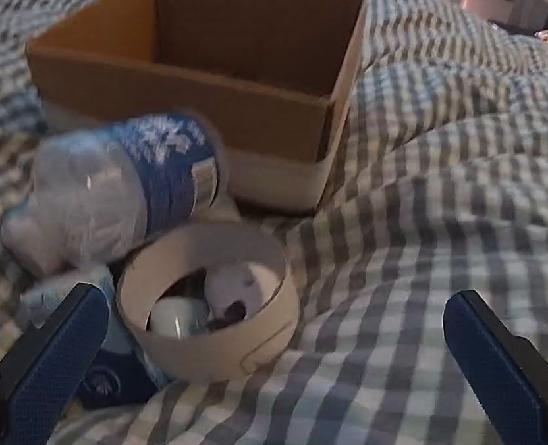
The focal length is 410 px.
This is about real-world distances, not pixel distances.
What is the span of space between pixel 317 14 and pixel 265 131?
0.198 m

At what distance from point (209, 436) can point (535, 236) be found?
186 millimetres

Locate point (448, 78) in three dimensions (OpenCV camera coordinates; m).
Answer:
(0.183, -0.146, 0.377)

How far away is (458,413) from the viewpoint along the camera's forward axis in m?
0.115

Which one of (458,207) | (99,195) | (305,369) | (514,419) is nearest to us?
(514,419)

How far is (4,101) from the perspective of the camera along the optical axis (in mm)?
273

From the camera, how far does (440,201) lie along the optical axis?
0.228 m

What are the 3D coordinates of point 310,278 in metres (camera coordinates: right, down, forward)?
(0.023, 0.036, 0.258)

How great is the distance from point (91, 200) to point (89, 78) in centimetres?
11.8

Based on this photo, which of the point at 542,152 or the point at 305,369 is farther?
the point at 542,152

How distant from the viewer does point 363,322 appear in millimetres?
170

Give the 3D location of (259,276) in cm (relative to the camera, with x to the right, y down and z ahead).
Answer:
(-0.8, 2.9, 21.5)

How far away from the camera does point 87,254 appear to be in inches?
6.98

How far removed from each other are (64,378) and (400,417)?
101 millimetres

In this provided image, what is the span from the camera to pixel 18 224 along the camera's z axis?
192mm

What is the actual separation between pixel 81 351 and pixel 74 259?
0.354ft

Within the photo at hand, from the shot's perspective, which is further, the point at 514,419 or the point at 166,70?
the point at 166,70

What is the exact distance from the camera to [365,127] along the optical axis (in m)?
0.349

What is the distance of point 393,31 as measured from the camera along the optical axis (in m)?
0.500

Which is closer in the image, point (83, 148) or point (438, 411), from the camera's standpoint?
point (438, 411)

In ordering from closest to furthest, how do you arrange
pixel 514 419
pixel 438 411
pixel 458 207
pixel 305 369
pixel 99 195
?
1. pixel 514 419
2. pixel 438 411
3. pixel 305 369
4. pixel 99 195
5. pixel 458 207

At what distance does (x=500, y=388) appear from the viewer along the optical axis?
2.90 inches

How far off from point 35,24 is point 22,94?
0.155 metres
